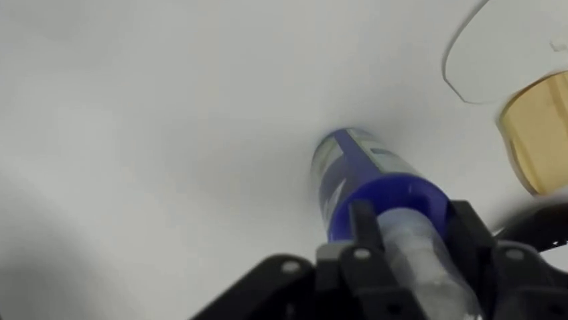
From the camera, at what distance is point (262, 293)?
10.9cm

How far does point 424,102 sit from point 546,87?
7.7 cm

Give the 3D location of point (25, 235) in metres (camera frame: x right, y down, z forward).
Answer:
(-0.172, 0.051, 0.341)

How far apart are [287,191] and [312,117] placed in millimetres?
52

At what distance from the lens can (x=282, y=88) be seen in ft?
1.025

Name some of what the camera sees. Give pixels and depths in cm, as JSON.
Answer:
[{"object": "bottle", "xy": [366, 174], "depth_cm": 18.7}]

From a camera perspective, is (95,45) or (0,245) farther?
(0,245)

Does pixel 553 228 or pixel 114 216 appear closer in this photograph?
pixel 553 228

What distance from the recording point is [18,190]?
1.097ft

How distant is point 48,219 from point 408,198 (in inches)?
10.24

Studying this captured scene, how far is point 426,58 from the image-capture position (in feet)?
0.998

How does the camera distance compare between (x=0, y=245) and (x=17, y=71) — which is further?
(x=0, y=245)

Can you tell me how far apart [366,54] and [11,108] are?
0.225 metres

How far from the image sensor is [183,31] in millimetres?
309

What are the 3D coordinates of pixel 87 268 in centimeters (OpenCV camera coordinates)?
(-13.3, 7.4, 34.3)

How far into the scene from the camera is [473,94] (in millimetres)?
306

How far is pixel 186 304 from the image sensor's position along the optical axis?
13.62 inches

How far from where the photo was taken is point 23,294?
13.74 inches
